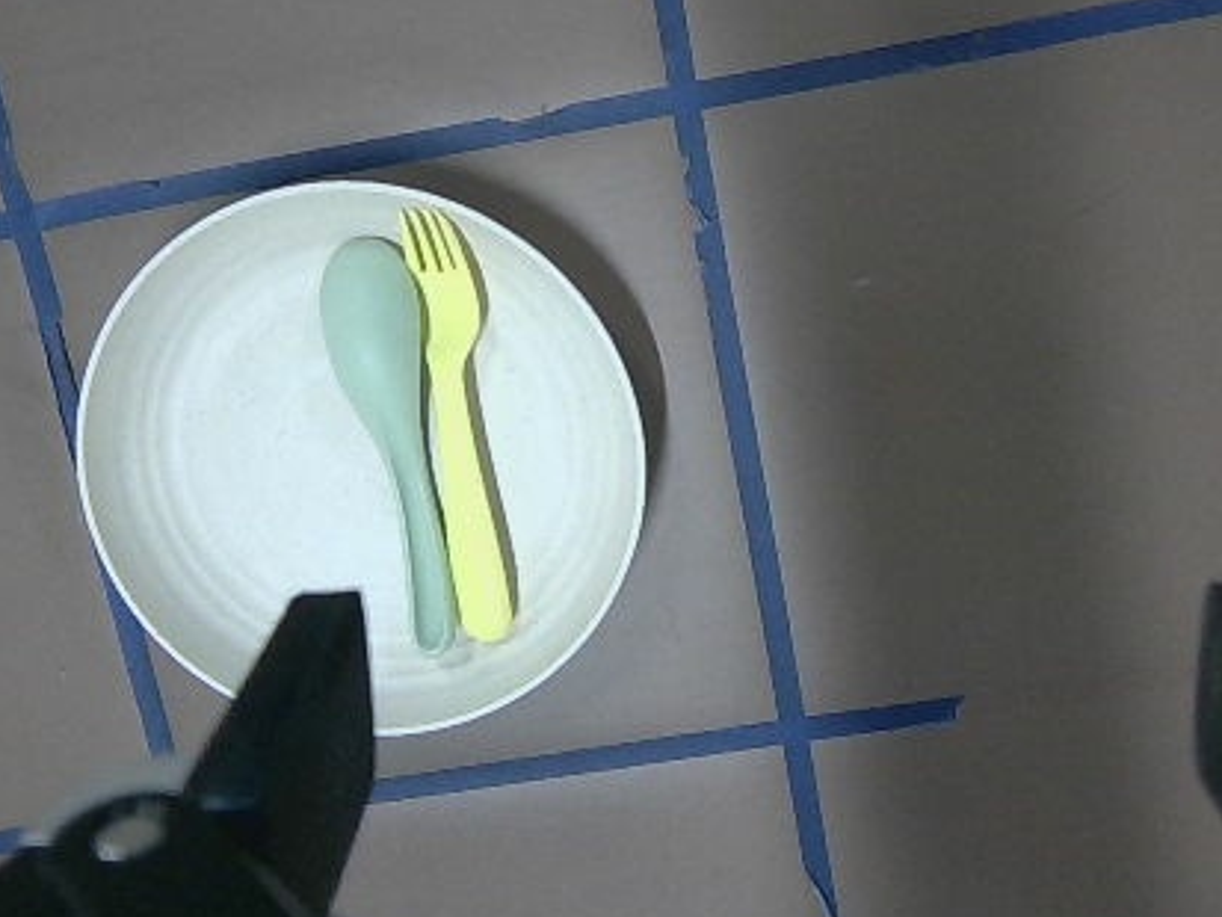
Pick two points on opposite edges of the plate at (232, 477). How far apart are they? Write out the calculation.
Physical span: about 19.6 cm
Edges: (87, 381), (640, 524)
Apparent span = sqrt((640 - 87)^2 + (524 - 381)^2) = 571 px
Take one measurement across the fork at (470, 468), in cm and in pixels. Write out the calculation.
Physical span: about 15.5 cm
Edges: (434, 211), (495, 639)
Apparent span = sqrt((495 - 434)^2 + (639 - 211)^2) = 432 px
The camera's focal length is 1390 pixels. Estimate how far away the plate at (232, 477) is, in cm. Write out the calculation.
Distance from the camera = focal length * physical span / apparent span = 1390 * 19.6 / 571 = 47.7 cm
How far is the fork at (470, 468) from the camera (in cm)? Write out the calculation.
Distance from the camera = focal length * physical span / apparent span = 1390 * 15.5 / 432 = 49.9 cm
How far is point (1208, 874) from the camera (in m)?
0.518
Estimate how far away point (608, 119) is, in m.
0.472
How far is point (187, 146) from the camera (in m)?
0.480
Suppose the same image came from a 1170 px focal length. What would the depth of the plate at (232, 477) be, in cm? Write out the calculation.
Distance from the camera = focal length * physical span / apparent span = 1170 * 19.6 / 571 = 40.2 cm
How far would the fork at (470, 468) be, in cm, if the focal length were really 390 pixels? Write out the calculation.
Distance from the camera = focal length * physical span / apparent span = 390 * 15.5 / 432 = 14.0 cm
